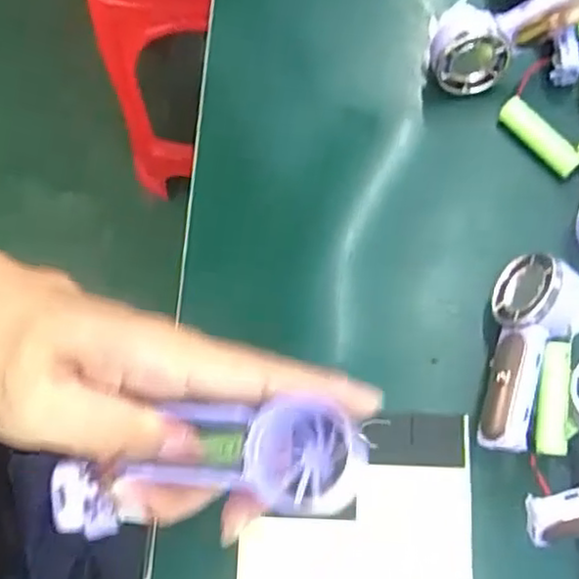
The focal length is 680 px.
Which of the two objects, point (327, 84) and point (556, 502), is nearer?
point (556, 502)

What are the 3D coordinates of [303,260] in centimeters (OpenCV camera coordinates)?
(0.8, -1.5, 35.7)

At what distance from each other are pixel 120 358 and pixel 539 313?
0.18 m

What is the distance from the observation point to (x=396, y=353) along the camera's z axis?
1.104ft

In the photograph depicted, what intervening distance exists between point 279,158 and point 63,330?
0.17 metres

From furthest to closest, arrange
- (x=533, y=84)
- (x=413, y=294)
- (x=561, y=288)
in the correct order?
(x=533, y=84) → (x=413, y=294) → (x=561, y=288)

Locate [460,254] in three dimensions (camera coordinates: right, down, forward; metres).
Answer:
(0.089, -0.018, 0.351)

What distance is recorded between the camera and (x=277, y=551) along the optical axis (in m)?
0.31

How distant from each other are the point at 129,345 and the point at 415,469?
149 mm

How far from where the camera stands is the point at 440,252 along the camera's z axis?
35.2 centimetres

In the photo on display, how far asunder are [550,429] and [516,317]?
5.2 centimetres

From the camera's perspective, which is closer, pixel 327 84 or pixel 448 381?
pixel 448 381

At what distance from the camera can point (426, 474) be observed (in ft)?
1.04

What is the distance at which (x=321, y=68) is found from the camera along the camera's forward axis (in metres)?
0.39

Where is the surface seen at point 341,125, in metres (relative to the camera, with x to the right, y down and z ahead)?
(0.029, -0.090, 0.377)

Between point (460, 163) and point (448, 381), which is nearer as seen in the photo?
point (448, 381)

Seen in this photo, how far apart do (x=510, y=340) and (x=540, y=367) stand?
0.02 m

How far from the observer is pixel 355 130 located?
37.5cm

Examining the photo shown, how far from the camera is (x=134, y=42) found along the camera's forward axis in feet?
2.98

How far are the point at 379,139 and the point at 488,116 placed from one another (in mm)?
63

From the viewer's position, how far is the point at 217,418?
255 millimetres

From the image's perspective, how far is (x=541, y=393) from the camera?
0.30 meters

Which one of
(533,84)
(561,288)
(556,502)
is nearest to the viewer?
(556,502)
